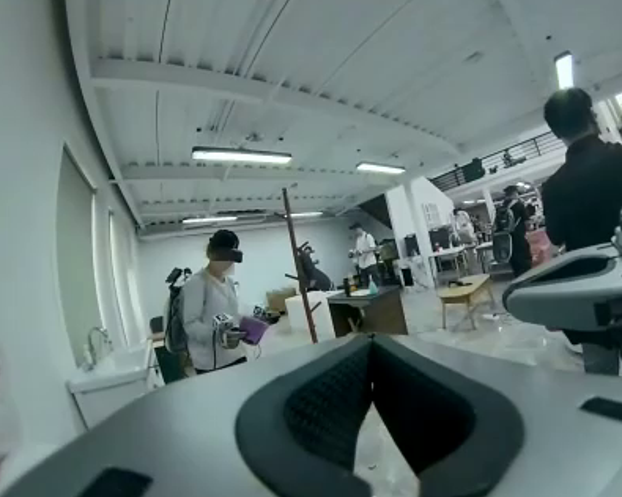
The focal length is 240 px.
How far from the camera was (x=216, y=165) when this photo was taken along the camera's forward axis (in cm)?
388.7

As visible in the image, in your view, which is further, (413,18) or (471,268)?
(471,268)

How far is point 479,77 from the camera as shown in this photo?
2018 mm

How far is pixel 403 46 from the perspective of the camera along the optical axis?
1667 millimetres

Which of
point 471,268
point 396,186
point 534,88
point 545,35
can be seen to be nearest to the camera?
point 545,35

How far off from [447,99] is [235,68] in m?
2.731

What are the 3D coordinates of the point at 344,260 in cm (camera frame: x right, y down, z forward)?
(69.1, 25.7, 509.2)

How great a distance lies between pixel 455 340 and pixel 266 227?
4.391 m

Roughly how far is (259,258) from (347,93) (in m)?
3.929

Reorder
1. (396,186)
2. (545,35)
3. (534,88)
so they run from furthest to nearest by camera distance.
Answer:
(396,186)
(534,88)
(545,35)

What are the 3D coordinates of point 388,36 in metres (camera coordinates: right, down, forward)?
(0.577, -1.879, 1.570)

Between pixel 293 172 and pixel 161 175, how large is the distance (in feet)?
7.448

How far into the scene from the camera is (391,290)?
8.580 ft

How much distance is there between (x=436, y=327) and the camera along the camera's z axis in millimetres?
2798

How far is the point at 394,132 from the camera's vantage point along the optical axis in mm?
3274

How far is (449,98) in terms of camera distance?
8.301 ft

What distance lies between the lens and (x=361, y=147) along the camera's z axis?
3860 mm

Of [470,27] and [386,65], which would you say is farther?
[386,65]

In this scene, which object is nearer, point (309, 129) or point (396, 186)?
point (309, 129)

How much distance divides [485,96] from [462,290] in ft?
9.267

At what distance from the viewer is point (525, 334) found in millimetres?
1742

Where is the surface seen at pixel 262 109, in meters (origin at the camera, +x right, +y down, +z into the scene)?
(-0.623, -1.568, 2.541)

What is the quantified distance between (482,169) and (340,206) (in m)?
3.138
